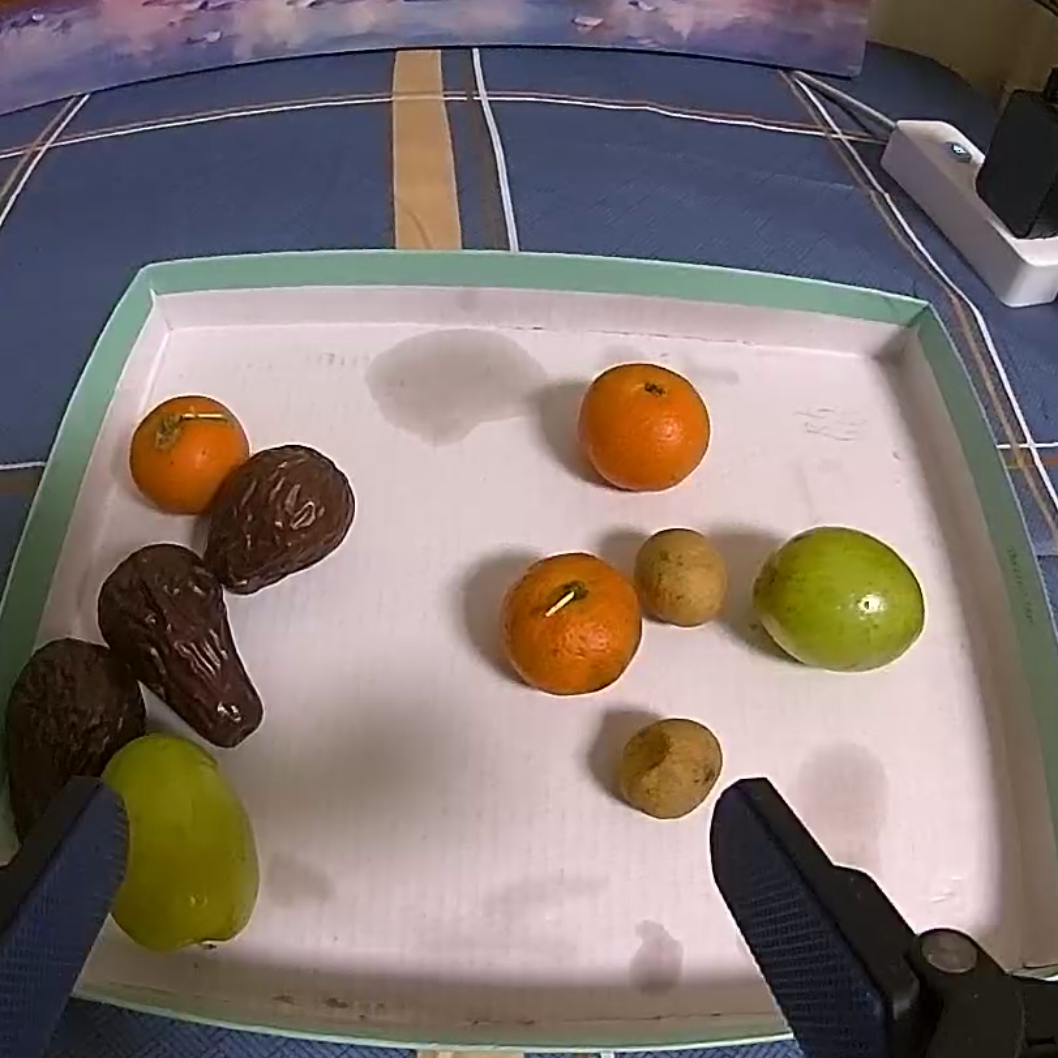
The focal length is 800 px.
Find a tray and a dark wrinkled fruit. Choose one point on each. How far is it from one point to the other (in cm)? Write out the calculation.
Tray: pixel (457, 882), depth ≈ 18.4 cm
Dark wrinkled fruit: pixel (159, 605), depth ≈ 19.2 cm
Difference in the image plane ≈ 9.9 cm
Depth difference = 19.2 - 18.4 = 0.8 cm
Straight-line distance = √(difference in the image plane² + depth difference²) = √(9.9² + 0.8²) = 9.9 cm
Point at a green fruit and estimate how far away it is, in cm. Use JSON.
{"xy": [189, 889], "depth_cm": 15.7}
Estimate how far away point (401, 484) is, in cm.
24.1
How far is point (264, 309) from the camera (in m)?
0.274
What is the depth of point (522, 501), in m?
0.236
